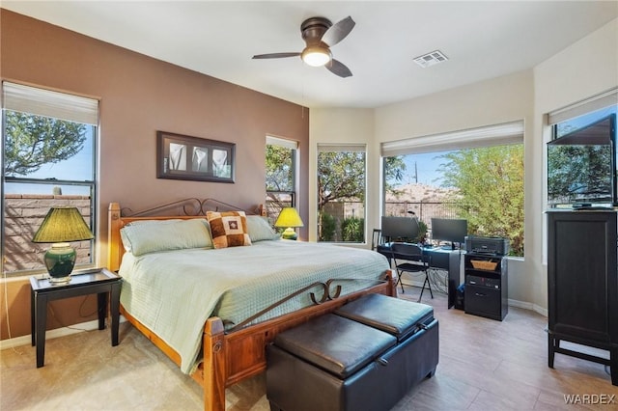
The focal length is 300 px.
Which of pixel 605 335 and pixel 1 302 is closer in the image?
pixel 605 335

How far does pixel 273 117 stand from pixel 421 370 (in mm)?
3729

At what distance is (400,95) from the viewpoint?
4445mm

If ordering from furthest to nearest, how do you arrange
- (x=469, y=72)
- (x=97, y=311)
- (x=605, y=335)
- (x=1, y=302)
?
(x=469, y=72) → (x=97, y=311) → (x=1, y=302) → (x=605, y=335)

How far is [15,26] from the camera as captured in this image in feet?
8.38

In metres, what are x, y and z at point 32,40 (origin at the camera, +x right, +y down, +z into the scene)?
(-2.40, -1.44, 2.63)

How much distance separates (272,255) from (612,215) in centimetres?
246

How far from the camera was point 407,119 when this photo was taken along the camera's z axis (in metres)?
4.64

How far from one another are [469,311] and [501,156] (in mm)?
2035

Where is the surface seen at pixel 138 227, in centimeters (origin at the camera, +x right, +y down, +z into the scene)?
(-158, 20, 281)

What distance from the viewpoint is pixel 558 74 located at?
125 inches

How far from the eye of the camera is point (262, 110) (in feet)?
14.4

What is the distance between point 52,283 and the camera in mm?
2367

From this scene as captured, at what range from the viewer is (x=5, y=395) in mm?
1877

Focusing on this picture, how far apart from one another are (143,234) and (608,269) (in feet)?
11.8

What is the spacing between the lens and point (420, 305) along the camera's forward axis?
7.18ft

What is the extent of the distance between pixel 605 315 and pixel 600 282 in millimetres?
227

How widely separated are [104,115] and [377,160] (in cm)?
372

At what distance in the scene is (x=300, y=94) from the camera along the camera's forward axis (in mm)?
4383

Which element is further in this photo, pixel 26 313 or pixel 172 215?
pixel 172 215

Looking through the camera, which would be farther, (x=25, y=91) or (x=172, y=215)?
(x=172, y=215)

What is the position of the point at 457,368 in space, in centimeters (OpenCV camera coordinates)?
(110, 121, 225)

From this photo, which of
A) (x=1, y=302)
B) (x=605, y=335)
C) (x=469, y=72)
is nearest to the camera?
(x=605, y=335)
